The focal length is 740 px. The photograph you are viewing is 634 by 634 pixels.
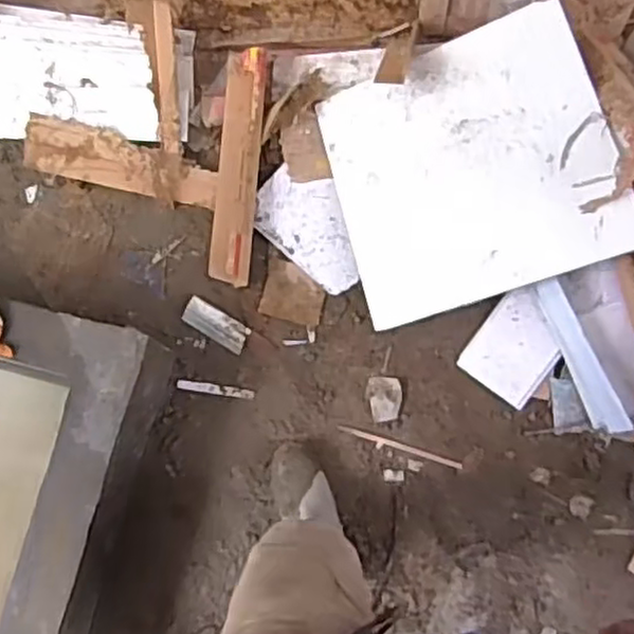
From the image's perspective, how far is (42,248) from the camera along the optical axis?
164.5 centimetres

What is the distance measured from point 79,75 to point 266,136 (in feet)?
1.55

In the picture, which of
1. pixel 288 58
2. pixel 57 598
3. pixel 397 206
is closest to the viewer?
pixel 57 598

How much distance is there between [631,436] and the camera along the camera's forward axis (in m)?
1.47

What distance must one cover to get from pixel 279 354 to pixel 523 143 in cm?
63.3

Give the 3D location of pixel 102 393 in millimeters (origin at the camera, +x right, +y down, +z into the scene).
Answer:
(-395, 136, 1341)

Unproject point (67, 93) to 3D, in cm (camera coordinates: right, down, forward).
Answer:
(-58.5, -52.4, 168.2)

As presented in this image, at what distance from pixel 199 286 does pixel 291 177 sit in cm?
30.8

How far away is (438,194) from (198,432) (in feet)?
2.25

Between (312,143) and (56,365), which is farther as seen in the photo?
(312,143)

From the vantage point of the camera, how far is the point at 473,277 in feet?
4.72

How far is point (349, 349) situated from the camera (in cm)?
155.5

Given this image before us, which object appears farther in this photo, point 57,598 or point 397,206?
point 397,206

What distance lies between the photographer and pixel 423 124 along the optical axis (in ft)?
4.99

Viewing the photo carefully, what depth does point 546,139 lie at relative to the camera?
4.613ft

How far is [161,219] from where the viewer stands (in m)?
1.62

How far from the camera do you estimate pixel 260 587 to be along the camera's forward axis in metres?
0.76

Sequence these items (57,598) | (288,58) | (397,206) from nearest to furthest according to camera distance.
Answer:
(57,598), (397,206), (288,58)

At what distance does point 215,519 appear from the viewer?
4.936 feet

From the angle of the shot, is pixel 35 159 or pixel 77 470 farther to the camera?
pixel 35 159

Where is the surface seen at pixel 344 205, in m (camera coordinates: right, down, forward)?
(0.054, -0.237, 1.561)

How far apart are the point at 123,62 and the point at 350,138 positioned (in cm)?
55.7

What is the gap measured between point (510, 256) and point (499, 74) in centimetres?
37.2
